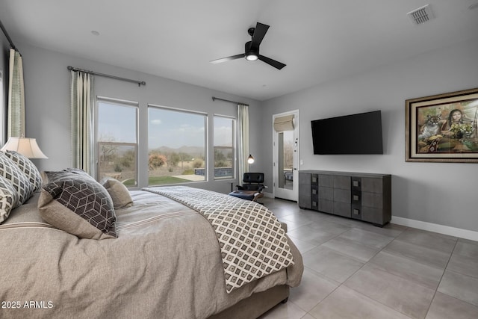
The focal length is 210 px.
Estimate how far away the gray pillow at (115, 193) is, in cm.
185.2
